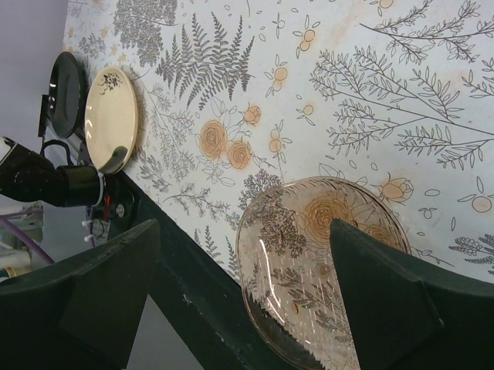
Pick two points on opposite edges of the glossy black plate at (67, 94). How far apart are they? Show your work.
True size ≈ 14.3 cm
Edge pixels: (64, 138), (71, 53)
Size in the image = √((71 − 64)² + (138 − 53)²) = 85 px
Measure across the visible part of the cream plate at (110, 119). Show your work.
True size ≈ 14.9 cm
Edge pixels: (111, 66), (111, 173)
Size in the image = 173 − 66 = 107 px
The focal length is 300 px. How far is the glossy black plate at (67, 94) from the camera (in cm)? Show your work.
Depth = focal length × true size ÷ size in the image = 300 × 14.3 ÷ 85 = 50.5 cm
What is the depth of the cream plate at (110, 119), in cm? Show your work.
Depth = focal length × true size ÷ size in the image = 300 × 14.9 ÷ 107 = 41.8 cm
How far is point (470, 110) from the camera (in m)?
0.174
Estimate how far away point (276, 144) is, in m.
0.264
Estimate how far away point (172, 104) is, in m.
0.356
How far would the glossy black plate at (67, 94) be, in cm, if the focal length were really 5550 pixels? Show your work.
Depth = focal length × true size ÷ size in the image = 5550 × 14.3 ÷ 85 = 933.7 cm
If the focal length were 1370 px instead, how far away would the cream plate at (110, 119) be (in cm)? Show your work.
Depth = focal length × true size ÷ size in the image = 1370 × 14.9 ÷ 107 = 190.8 cm
